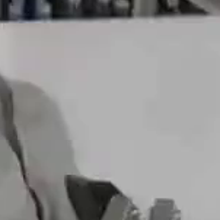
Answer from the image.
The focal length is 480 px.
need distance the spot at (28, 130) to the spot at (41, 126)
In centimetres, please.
Around 1.3 cm.
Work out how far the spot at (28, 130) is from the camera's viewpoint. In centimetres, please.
It's about 34.3 cm away.
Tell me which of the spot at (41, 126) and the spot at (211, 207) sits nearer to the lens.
The spot at (211, 207) sits closer.
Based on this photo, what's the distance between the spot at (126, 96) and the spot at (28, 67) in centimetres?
Close to 9.4 cm.
